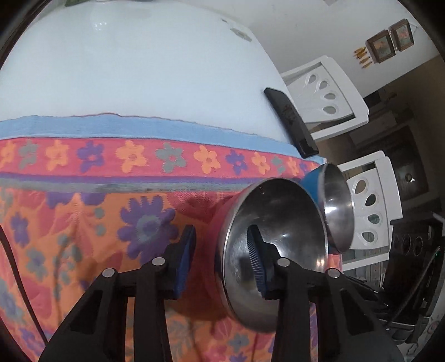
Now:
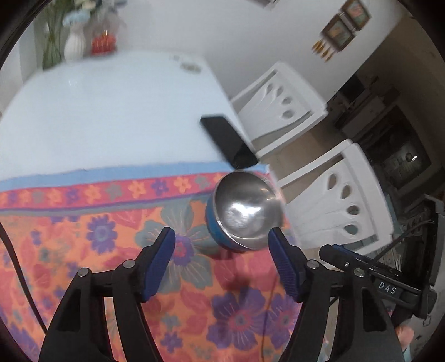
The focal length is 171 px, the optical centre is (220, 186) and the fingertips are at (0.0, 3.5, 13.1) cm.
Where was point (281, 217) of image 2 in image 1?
[354, 219]
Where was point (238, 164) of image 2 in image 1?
[304, 151]
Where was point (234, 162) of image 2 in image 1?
[300, 147]
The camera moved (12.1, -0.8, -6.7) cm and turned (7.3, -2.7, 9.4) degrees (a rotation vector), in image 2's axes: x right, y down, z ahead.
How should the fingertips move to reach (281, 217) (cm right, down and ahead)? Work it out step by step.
Match in image 1: (354, 219)
Lens distortion: too large to triangulate
Depth by eye ≈ 25.0 cm
Right of the camera ≈ 9.4 cm
Down from the camera ≈ 4.9 cm
Offset = (right, down, depth) - fingertips = (9.4, 4.9, 25.0) - (0.0, 3.5, 13.1) = (9.4, 1.4, 11.9) cm
Between the fingers? no
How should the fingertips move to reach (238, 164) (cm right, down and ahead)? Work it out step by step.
Match in image 1: (304, 151)
Lens distortion: too large to triangulate
Depth by eye ≈ 34.9 cm
Right of the camera = (x - centre x) · depth / focal length = (238 - 220) · 34.9 / 171 = 3.7 cm
Down from the camera = (y - centre y) · depth / focal length = (164 - 186) · 34.9 / 171 = -4.5 cm
Offset = (right, down, depth) - fingertips = (3.7, -4.5, 34.9) - (0.0, 3.5, 13.1) = (3.7, -8.0, 21.8) cm
Between the fingers? no
